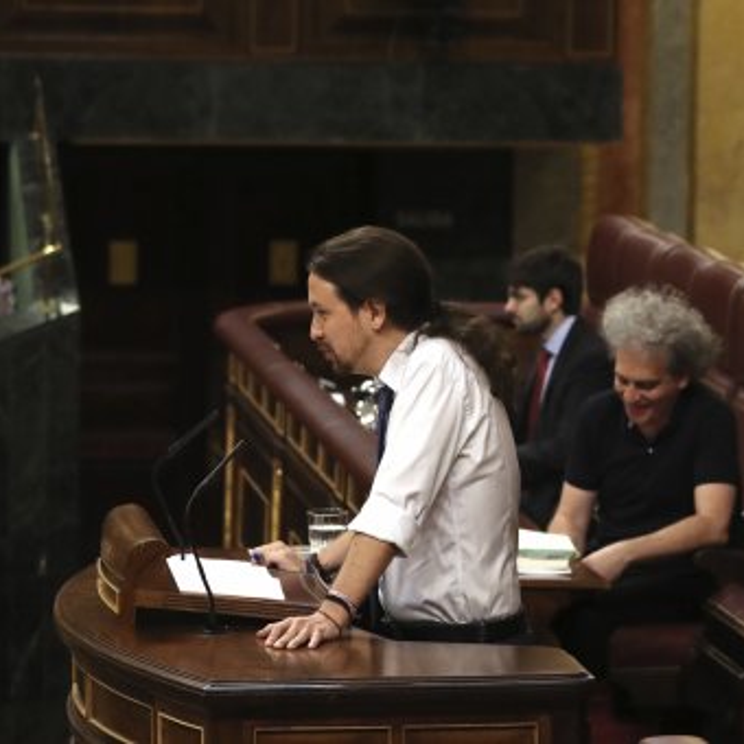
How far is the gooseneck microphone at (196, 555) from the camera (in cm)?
896.8
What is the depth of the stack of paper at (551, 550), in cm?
1062.7
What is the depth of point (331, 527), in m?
9.842
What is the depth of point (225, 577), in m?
9.243
